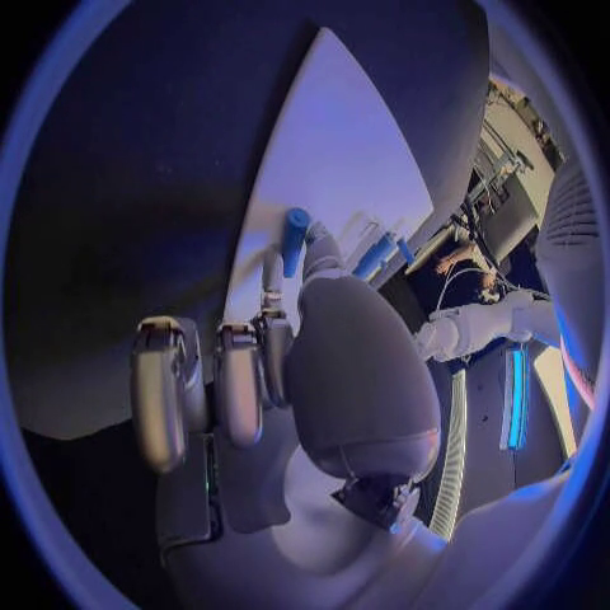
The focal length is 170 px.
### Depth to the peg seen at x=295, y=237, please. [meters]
0.110

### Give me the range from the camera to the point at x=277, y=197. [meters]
0.092

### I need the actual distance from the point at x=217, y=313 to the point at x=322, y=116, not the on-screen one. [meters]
0.151

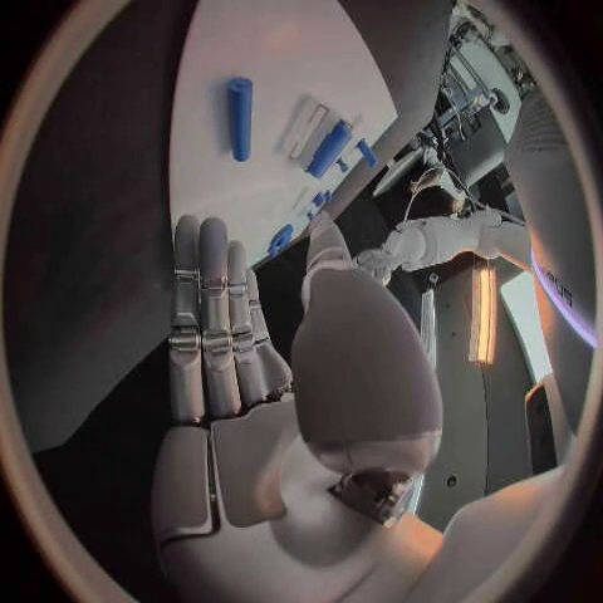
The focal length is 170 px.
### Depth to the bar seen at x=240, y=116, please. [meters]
0.073

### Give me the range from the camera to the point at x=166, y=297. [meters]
0.198

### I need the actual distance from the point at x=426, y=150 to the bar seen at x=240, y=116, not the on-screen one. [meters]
1.807

